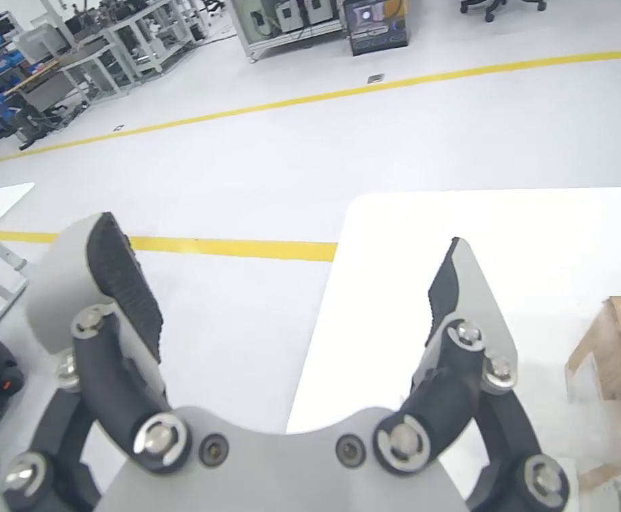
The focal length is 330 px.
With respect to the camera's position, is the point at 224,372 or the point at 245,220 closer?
the point at 224,372

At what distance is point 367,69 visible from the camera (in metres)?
2.40

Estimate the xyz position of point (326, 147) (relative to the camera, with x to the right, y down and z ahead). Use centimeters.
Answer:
(9.5, -65.1, 190.4)

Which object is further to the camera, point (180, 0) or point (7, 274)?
point (180, 0)

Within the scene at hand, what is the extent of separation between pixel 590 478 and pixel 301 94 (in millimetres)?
2600

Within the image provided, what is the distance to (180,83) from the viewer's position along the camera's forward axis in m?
3.47

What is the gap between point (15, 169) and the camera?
3.30 m

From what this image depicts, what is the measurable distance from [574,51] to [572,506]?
2544 millimetres

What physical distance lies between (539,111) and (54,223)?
10.517ft

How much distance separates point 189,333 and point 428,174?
1.30 m

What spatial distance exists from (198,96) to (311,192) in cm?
214.9

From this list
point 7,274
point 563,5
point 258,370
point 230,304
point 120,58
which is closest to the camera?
point 258,370

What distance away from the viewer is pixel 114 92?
12.973 feet

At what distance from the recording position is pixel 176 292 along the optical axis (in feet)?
4.91

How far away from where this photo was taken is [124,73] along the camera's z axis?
3869 millimetres

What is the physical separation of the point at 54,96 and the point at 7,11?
1942mm

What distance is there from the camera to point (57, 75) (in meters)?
3.69

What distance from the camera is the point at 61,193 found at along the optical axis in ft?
8.26

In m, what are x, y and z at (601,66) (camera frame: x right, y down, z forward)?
(1.662, -1.063, 1.721)

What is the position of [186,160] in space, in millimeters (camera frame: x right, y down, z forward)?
(-914, -704, 2272)

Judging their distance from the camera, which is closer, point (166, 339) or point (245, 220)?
point (166, 339)

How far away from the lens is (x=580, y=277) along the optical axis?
47.7 centimetres

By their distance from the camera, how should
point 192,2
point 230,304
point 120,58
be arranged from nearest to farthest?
point 230,304 → point 120,58 → point 192,2
